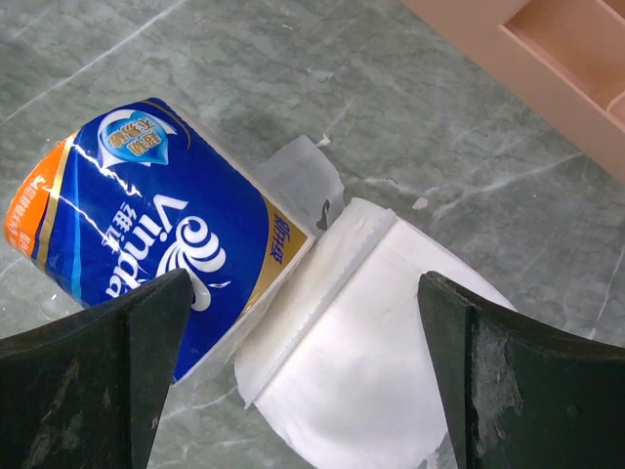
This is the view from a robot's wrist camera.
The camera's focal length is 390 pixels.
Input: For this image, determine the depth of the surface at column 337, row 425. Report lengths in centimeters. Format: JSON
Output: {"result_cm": 15.9}
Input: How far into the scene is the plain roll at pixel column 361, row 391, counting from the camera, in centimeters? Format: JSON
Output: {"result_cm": 15.9}
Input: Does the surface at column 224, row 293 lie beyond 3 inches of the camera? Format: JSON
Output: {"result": true}
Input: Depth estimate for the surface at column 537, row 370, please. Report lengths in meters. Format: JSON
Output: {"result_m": 0.073}
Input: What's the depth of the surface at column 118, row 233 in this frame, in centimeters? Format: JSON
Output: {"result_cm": 15.1}
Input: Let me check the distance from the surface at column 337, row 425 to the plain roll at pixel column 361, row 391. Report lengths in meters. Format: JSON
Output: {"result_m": 0.017}
